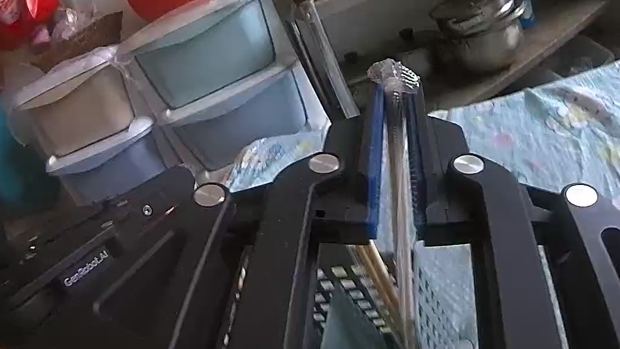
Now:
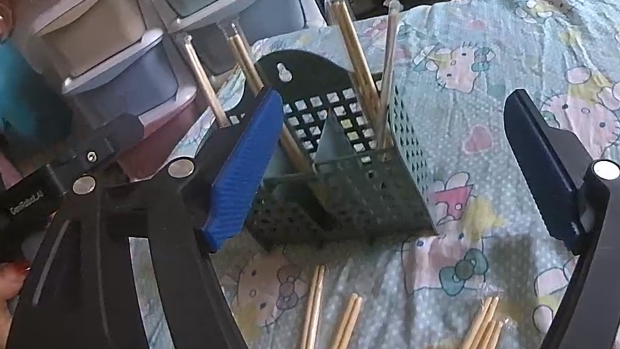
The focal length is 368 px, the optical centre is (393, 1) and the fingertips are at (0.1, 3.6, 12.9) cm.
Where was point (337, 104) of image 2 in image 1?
[345, 278]
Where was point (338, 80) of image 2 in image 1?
[342, 255]
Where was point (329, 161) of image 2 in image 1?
out of view
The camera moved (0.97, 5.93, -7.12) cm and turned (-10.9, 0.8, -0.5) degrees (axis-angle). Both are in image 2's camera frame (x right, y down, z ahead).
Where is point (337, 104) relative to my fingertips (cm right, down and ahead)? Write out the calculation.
Same point in image 1: (345, 278)
Lens distortion: too large to triangulate
Depth ≈ 29.4 cm
Right of the camera ≈ -4.6 cm
Down from the camera ≈ 8.5 cm
Offset = (right, down, depth) - fingertips = (-4.6, 8.5, 29.4) - (0.1, 3.6, 12.9) = (-4.7, 4.9, 16.5) cm
Would closing now pinch that exact spot? no
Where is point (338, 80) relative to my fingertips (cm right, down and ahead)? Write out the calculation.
Same point in image 1: (342, 255)
Lens distortion: too large to triangulate
Depth ≈ 28.8 cm
Right of the camera ≈ -4.4 cm
Down from the camera ≈ 6.3 cm
Offset = (right, down, depth) - fingertips = (-4.4, 6.3, 28.8) - (0.1, 3.6, 12.9) = (-4.5, 2.7, 15.9) cm
Would closing now pinch that exact spot? no
